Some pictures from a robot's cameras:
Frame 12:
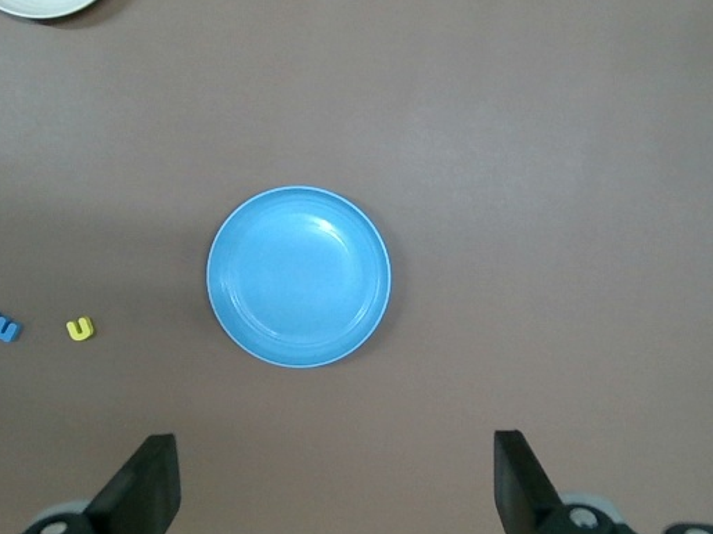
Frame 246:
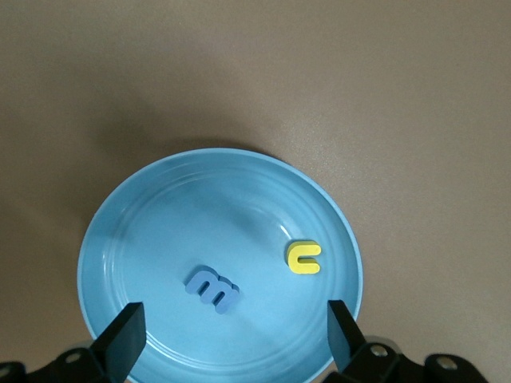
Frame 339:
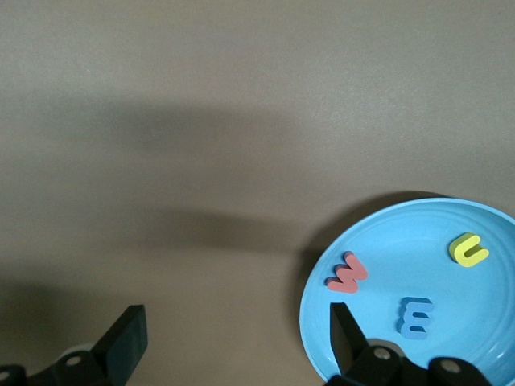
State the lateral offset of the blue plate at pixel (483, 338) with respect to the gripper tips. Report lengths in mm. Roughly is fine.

Right: 206 millimetres.

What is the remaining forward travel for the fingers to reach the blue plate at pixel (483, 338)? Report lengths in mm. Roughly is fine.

94 millimetres.

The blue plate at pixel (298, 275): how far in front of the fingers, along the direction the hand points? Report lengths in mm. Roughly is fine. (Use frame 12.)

431 millimetres.

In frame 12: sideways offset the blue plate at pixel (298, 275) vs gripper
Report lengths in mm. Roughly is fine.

Left: 67 millimetres.

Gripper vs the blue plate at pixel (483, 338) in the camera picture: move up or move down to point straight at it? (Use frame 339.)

Down.

